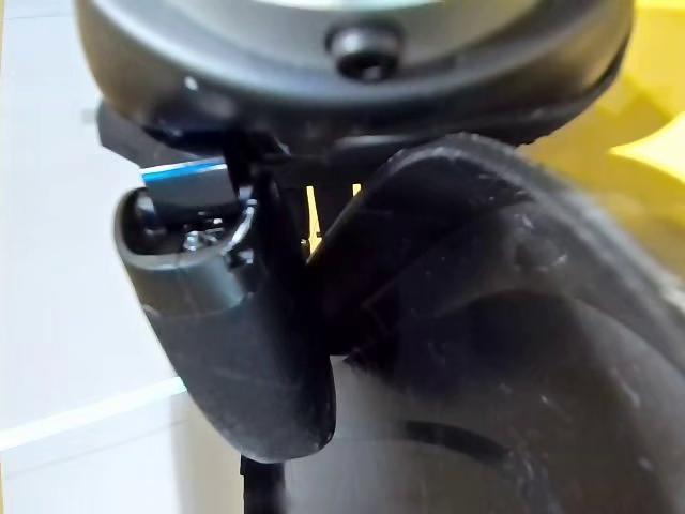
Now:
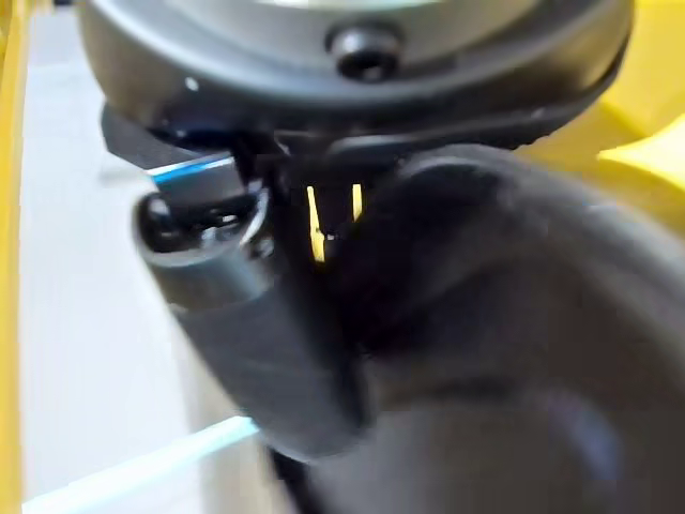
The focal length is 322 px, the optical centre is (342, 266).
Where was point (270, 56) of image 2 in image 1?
moved
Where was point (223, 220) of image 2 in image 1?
moved
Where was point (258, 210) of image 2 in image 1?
moved
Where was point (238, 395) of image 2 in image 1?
on the gripper
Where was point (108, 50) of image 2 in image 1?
on the gripper
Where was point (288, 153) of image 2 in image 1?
on the gripper
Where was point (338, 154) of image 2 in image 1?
on the gripper
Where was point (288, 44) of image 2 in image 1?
moved
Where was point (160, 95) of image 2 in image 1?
on the gripper
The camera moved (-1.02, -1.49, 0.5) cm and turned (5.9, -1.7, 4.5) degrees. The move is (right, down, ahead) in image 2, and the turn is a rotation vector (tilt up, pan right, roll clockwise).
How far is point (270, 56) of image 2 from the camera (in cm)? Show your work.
Match in image 1: it moved, so can't triangulate
Depth by eye ~ 4.7 cm
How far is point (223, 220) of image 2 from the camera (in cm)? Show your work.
Match in image 1: it moved, so can't triangulate
Depth by eye ~ 6.1 cm
